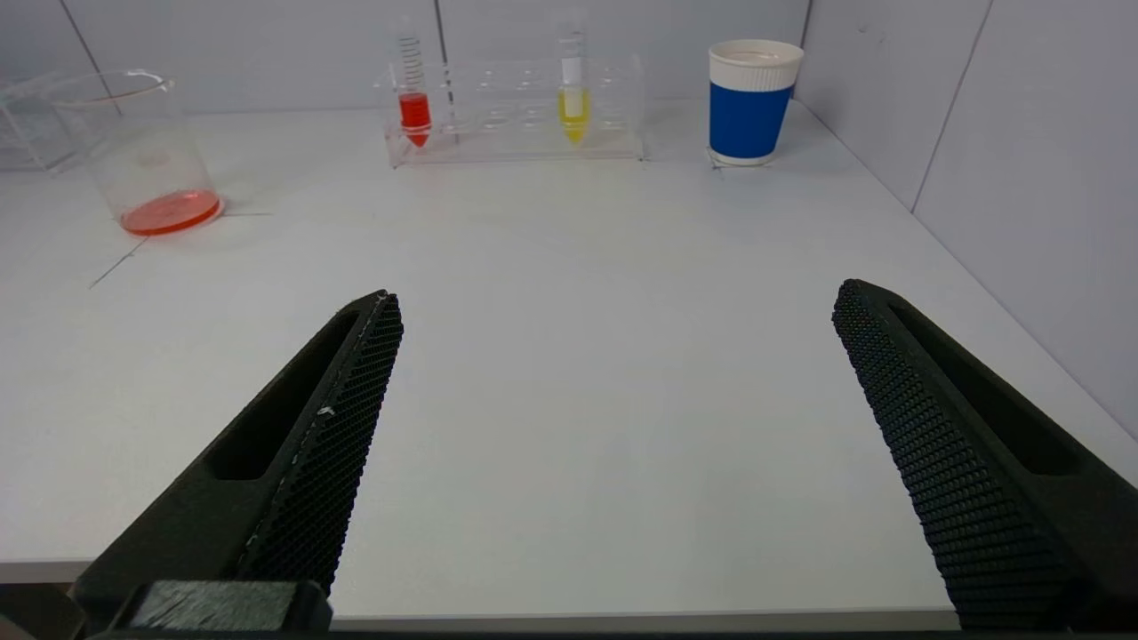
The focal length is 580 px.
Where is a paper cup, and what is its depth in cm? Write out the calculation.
Location: (744, 99)
Edges: (756, 40), (756, 164)
Apparent span = 164 − 40 = 124 px
True span ≈ 10.9 cm
Depth = focal length × true span ÷ apparent span = 580 × 10.9 ÷ 124 = 51.0 cm
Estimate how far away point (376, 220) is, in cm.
46.0
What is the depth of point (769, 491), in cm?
25.4
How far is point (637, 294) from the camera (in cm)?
37.2
